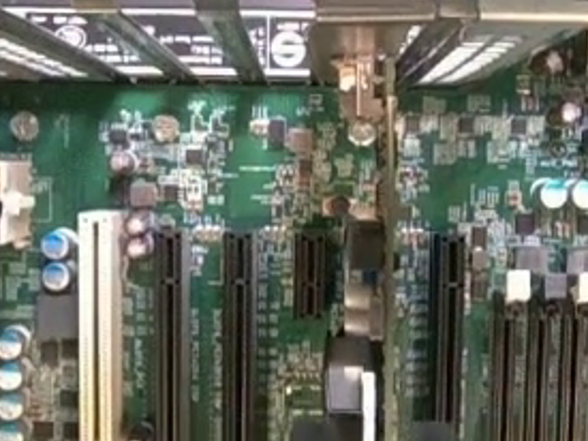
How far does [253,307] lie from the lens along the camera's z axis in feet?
0.824

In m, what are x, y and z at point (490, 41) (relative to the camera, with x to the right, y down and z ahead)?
(0.038, -0.034, 0.161)

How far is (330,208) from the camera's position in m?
0.253

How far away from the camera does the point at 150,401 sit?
25.5 cm

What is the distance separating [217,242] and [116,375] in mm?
49

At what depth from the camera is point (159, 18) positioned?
153mm

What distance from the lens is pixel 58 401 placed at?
255 millimetres

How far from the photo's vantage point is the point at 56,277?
0.248 metres

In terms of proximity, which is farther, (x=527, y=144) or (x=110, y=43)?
(x=527, y=144)

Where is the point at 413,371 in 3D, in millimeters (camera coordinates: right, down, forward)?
(36, 46, 254)

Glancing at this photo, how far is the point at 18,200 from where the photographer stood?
0.780 ft

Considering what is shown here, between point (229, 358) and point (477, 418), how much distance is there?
0.254 feet

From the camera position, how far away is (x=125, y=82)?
0.829 ft

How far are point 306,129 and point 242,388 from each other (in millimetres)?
80

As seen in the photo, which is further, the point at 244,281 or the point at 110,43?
the point at 244,281

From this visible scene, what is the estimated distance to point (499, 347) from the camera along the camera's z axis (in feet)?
0.826

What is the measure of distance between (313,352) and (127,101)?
0.308 ft

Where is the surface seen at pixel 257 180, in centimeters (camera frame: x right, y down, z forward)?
(-1.1, -1.2, 25.3)

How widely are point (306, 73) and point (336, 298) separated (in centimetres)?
6.7

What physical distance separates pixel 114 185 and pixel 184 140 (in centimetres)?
2.5

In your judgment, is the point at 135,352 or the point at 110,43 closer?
the point at 110,43
